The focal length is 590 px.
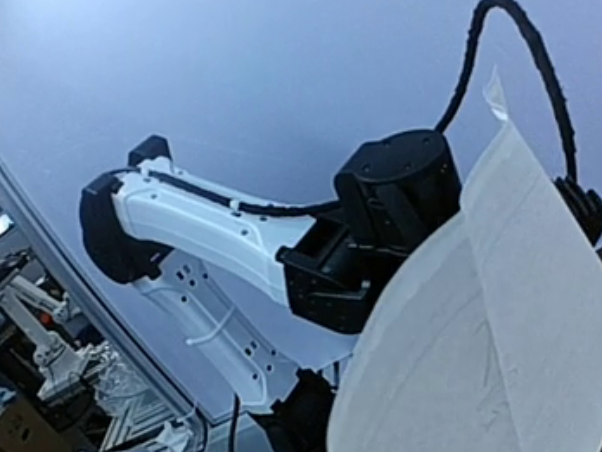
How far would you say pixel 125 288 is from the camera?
83.1 cm

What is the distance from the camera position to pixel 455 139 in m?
0.729

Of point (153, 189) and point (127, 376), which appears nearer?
point (153, 189)

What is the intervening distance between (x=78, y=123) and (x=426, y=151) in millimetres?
562

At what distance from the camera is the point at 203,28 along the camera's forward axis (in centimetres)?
68.3

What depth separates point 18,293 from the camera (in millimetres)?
1389

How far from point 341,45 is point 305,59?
0.156 feet

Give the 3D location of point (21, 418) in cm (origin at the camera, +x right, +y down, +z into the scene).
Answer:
(-151.7, 103.9, 282.4)

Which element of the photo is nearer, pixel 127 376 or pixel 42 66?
pixel 42 66

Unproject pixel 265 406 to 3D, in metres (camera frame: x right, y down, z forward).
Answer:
(-0.038, 0.186, 0.590)

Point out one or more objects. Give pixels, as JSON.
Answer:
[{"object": "sheet", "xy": [486, 373]}]

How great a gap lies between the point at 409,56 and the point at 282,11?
6.46 inches

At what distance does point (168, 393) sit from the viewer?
35.18 inches

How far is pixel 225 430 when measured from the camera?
0.890m

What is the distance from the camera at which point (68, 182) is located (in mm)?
768

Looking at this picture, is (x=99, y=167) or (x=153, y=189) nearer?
(x=153, y=189)

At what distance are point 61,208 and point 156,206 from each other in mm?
389

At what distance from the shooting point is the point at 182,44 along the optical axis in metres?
0.692
